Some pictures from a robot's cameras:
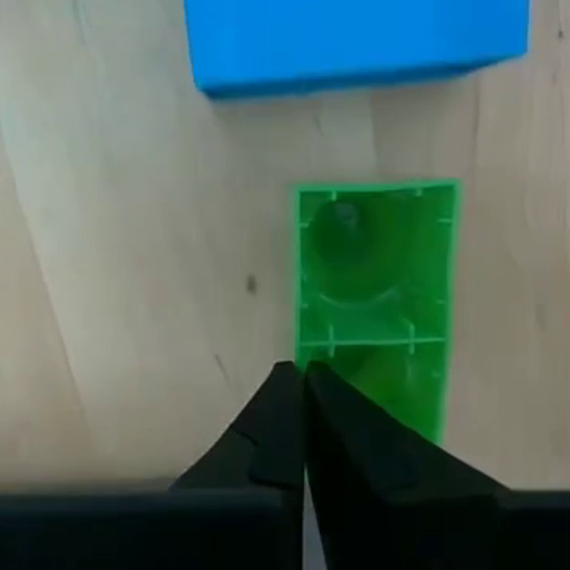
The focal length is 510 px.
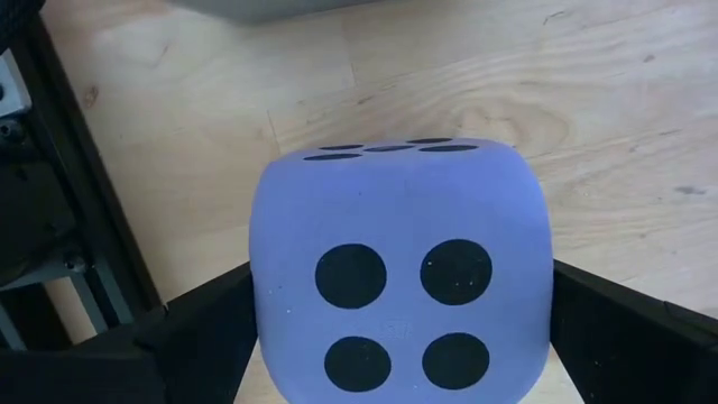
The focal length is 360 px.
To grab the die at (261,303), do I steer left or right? Left.
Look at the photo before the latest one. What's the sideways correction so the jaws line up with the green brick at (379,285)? Right by 19mm.
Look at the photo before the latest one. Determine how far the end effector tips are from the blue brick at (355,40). 68mm.
